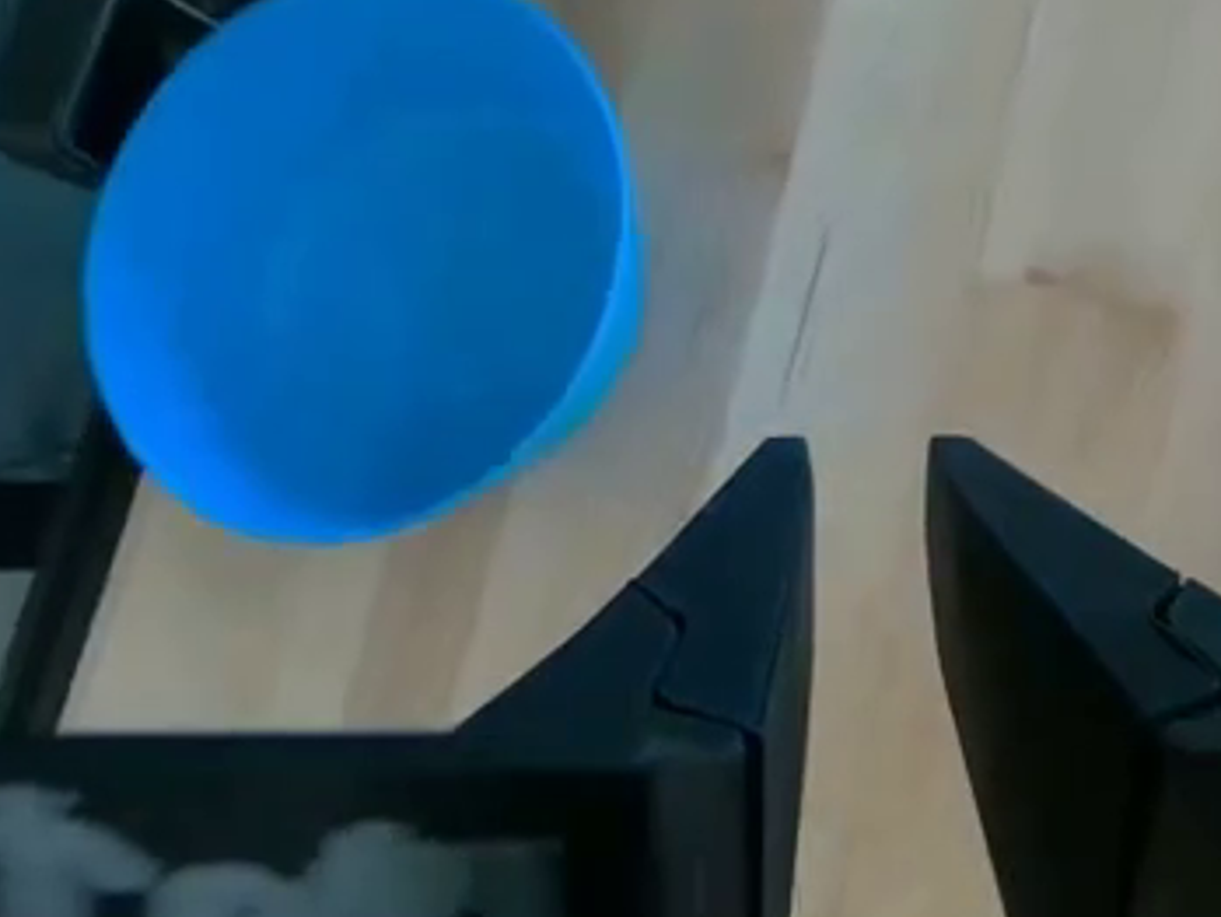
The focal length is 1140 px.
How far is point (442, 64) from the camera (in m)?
0.252
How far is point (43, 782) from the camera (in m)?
0.033
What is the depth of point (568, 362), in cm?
25.1
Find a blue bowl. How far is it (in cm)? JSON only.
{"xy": [365, 257], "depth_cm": 26.8}
